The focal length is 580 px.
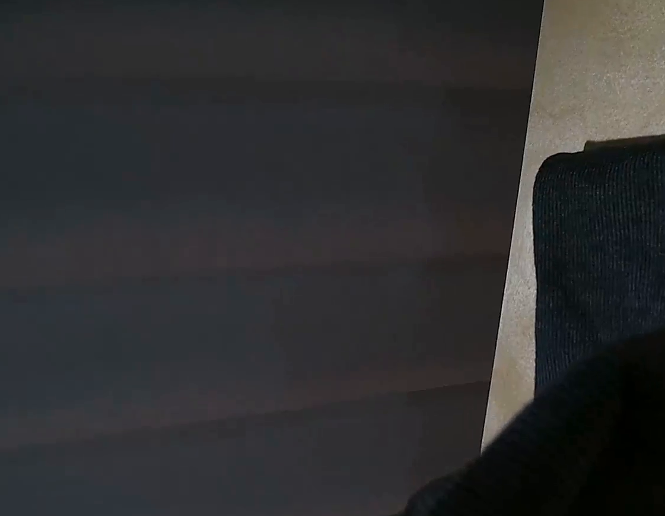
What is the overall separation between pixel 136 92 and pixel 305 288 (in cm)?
30.7

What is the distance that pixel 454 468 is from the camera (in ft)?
3.199

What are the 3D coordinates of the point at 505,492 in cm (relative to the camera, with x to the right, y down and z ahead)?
(2.9, 4.0, 9.2)

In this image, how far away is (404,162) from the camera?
776mm

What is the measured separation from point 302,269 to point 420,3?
0.360 metres

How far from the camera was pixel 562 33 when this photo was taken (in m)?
0.225

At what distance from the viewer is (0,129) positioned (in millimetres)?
640

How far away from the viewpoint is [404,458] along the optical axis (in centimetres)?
93.4

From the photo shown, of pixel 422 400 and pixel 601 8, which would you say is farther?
pixel 422 400

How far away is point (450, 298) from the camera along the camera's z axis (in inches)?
34.00

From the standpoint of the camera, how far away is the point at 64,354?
736 mm

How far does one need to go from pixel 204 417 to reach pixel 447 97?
546 millimetres

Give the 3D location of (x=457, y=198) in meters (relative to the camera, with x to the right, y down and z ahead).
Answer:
(0.171, -0.089, 0.815)

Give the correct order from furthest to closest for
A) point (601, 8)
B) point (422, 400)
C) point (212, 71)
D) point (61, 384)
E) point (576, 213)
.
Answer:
point (422, 400)
point (61, 384)
point (212, 71)
point (601, 8)
point (576, 213)

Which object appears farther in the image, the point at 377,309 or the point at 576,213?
the point at 377,309

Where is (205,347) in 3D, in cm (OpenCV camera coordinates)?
(-17.2, 11.5, 78.2)

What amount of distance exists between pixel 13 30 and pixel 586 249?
2.114ft

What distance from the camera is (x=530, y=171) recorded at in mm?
250

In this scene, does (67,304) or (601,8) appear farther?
(67,304)

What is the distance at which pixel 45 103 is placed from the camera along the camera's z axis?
25.41 inches

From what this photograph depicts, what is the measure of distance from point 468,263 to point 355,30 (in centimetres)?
35.6

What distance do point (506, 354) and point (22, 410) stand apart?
68.9 cm

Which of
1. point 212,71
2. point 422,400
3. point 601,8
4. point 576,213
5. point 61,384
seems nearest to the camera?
point 576,213
